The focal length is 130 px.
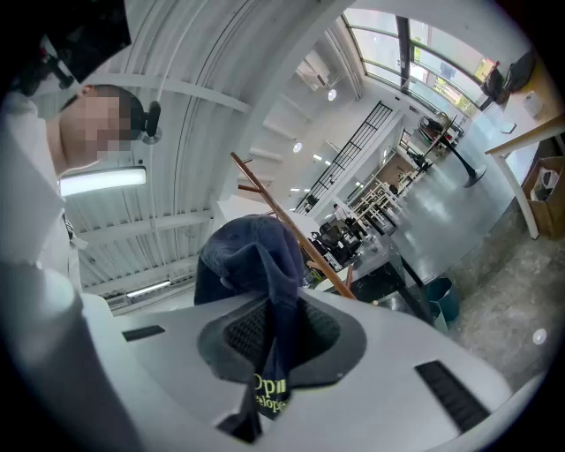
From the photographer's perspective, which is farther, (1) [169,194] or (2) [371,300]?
(1) [169,194]

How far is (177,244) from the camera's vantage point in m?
2.710

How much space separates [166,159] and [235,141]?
990 mm

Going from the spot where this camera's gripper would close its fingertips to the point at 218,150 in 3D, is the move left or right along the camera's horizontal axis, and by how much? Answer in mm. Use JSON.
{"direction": "left", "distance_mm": 988}

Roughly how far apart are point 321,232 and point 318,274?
61.88 inches

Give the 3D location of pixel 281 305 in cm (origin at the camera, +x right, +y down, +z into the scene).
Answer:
(-0.2, 5.7, 8.2)

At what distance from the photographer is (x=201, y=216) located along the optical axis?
7.717 feet

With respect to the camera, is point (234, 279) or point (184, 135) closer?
point (234, 279)

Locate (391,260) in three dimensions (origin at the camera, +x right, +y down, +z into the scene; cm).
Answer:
(50.4, 17.9, 51.3)

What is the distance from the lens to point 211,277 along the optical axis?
0.340 feet

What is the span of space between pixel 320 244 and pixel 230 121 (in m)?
2.595

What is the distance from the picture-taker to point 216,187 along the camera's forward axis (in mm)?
2111

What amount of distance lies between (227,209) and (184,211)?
906mm

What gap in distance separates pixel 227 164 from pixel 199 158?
44.1cm

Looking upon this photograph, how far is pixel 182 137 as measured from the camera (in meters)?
1.276

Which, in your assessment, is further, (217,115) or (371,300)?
(217,115)

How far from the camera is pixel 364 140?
431.0 centimetres

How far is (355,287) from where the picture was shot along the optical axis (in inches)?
24.74

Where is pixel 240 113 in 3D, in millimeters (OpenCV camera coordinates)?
(-561, -1415, 1391)

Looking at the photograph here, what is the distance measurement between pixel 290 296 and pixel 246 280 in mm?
35

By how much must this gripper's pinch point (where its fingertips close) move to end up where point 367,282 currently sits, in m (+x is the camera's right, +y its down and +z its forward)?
(0.435, 0.250, 0.476)

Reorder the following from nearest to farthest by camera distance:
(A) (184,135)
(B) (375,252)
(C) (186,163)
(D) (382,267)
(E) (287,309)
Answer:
(E) (287,309)
(D) (382,267)
(B) (375,252)
(A) (184,135)
(C) (186,163)

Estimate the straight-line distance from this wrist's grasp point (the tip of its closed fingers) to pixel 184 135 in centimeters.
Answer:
207.3

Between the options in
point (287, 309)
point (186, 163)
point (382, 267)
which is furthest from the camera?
point (186, 163)

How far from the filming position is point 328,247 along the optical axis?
246.0 cm

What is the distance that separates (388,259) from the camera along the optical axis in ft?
1.698

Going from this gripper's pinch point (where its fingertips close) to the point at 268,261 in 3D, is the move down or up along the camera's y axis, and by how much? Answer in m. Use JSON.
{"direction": "up", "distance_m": 0.026}
